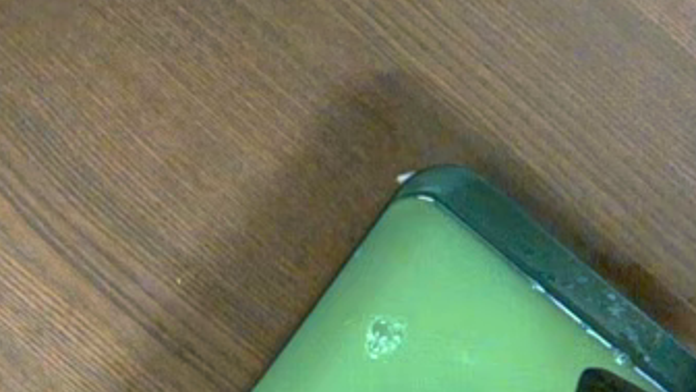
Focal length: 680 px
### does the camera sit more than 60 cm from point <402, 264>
No

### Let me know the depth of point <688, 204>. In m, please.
0.347

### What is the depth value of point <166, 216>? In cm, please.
28.1

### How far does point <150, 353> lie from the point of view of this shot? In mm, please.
272

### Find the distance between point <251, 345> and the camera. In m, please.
0.284

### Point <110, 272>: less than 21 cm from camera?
No

